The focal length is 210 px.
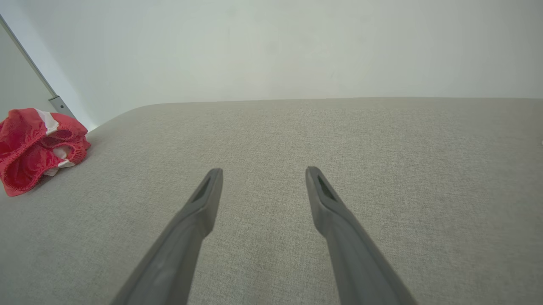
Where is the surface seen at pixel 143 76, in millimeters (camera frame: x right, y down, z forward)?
(-455, -326, 725)

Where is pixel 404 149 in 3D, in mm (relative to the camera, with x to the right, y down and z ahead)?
(150, -21, 233)

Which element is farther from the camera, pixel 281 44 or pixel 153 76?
pixel 153 76

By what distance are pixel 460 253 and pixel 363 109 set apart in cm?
24.5

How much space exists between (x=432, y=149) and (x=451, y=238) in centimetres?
11.3

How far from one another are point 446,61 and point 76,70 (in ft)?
4.074

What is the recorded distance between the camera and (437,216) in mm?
169

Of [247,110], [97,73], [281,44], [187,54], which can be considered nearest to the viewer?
[247,110]

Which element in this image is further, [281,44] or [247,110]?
[281,44]

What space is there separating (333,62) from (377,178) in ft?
1.328

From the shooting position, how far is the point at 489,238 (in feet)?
0.488

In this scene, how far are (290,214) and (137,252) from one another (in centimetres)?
15.5

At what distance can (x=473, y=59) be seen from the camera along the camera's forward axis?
41.0 cm

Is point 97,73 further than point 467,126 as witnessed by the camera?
Yes

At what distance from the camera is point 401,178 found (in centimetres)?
20.4

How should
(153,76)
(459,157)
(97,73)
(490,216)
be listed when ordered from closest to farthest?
(490,216) → (459,157) → (153,76) → (97,73)

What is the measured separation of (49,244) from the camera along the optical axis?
23.5cm

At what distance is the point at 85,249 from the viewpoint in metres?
0.217

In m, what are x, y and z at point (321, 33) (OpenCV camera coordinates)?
(0.115, -0.314, 0.476)

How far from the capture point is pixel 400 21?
0.415 m

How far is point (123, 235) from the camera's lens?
0.218m

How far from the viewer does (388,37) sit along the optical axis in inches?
17.27

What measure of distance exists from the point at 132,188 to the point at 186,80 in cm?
52.8
